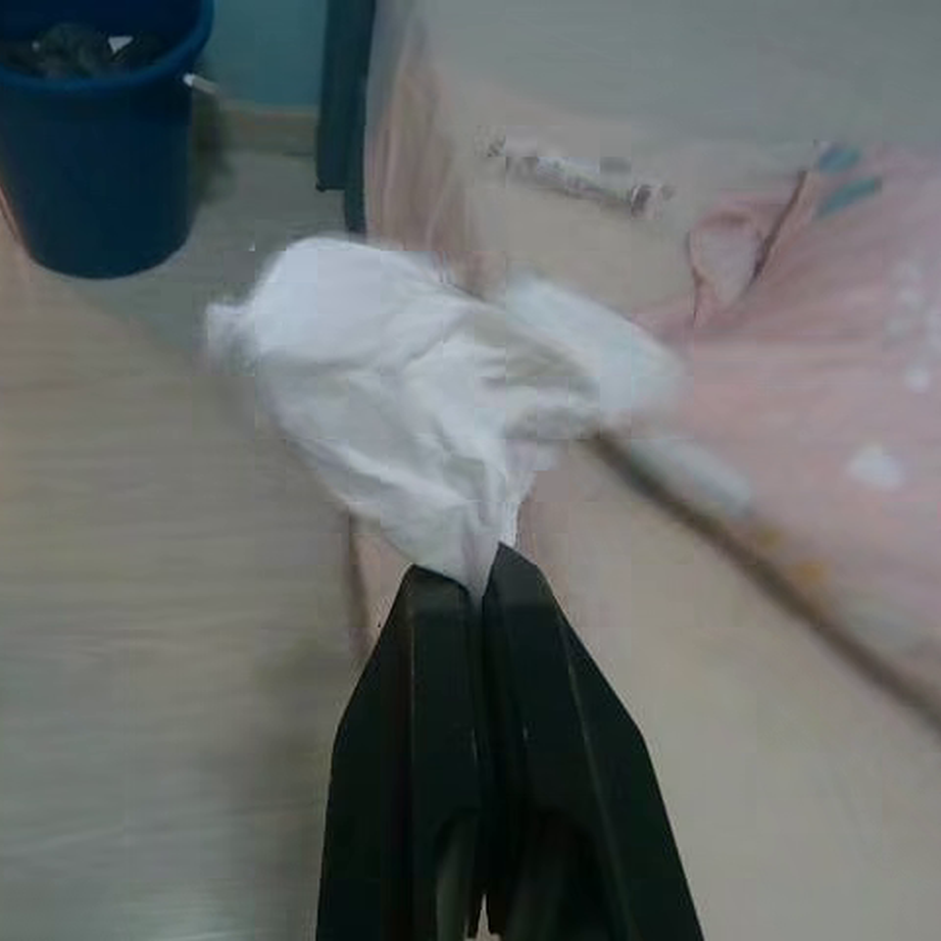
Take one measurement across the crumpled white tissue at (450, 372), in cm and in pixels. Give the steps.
Physical size ≈ 4.5 cm
Opposite edges: (317, 237), (546, 469)
Apparent size = √((546 − 317)² + (469 − 237)²) = 326 px
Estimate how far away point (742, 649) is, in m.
0.36
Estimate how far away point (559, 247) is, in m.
0.48
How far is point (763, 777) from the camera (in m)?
0.33
